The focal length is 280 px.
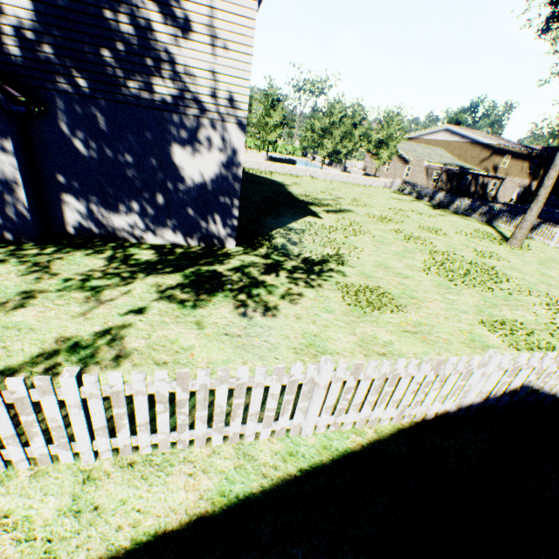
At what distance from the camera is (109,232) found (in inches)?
315

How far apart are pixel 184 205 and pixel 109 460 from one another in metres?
6.57

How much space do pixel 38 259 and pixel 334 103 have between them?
3066cm

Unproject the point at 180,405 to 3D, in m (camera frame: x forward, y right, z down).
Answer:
(2.90, -1.03, 1.31)

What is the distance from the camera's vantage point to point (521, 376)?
416cm

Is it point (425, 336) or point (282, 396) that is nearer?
point (282, 396)

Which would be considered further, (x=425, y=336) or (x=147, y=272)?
(x=147, y=272)

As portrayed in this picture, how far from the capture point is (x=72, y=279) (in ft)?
19.9

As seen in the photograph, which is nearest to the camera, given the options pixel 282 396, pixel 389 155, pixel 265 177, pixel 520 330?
pixel 282 396

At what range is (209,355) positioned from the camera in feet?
15.5

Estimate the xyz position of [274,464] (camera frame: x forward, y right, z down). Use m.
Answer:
(3.32, -0.06, 2.20)

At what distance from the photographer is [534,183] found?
135 ft

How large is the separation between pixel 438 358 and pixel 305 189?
20118mm

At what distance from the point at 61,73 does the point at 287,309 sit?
727 cm

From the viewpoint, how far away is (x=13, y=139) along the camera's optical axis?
616 centimetres

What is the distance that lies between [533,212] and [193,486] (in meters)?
19.5

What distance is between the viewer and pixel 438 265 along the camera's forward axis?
424 inches

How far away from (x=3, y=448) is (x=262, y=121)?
31.3 metres

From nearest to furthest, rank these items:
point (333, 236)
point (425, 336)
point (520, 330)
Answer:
point (425, 336)
point (520, 330)
point (333, 236)

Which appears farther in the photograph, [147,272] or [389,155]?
[389,155]

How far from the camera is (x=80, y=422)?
2709mm

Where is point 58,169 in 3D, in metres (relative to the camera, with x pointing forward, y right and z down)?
(7.03, -5.55, -2.78)

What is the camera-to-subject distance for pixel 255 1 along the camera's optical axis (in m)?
6.34
